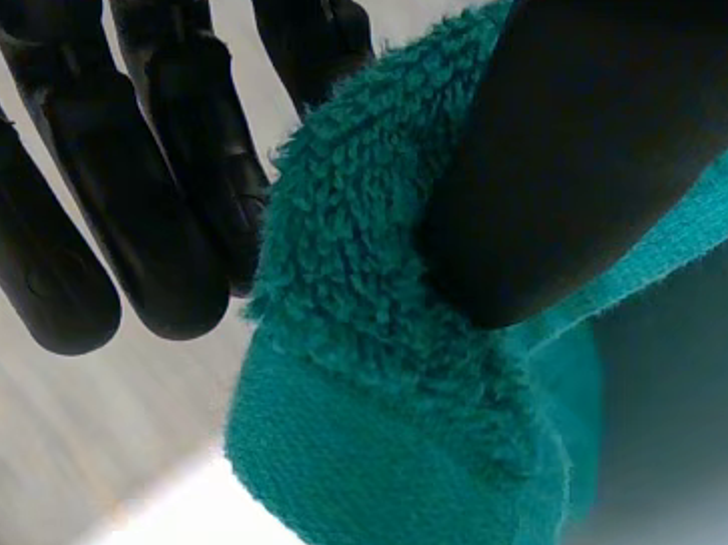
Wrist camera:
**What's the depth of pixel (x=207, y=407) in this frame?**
541 mm

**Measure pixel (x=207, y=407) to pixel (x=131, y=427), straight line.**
55 mm

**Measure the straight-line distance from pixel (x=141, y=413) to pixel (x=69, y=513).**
91 mm

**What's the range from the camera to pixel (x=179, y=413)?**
536 mm

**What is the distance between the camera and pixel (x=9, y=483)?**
512 mm

